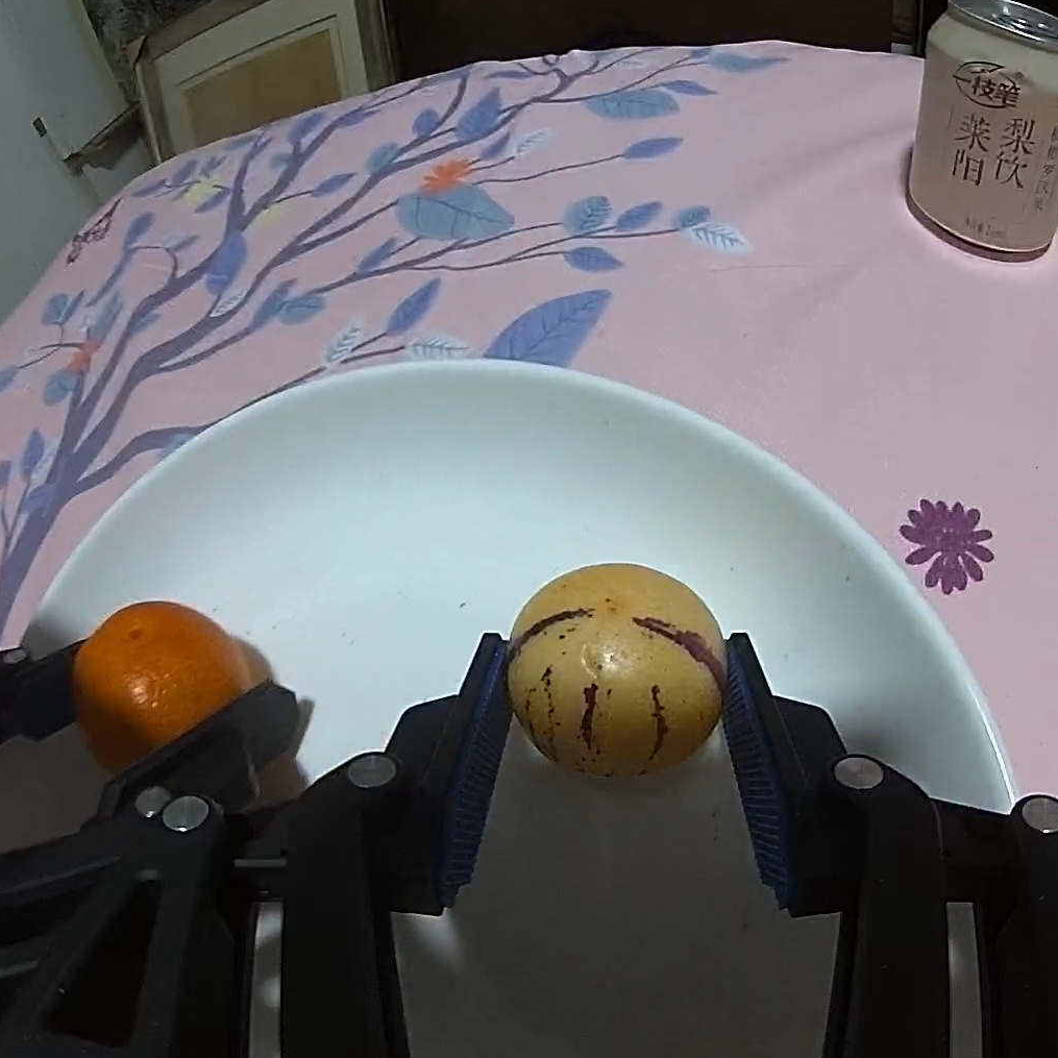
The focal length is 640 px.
[request] If a sheet slid horizontally across the camera's lens and covered the orange fruit at column 158, row 665 before the orange-yellow fruit at column 616, row 656, which side did it come in from, right or left?
[reply] left
[request] Which of the orange fruit at column 158, row 665 or the orange-yellow fruit at column 616, row 656 does not have the other one to its left, from the camera's view?
[reply] the orange fruit
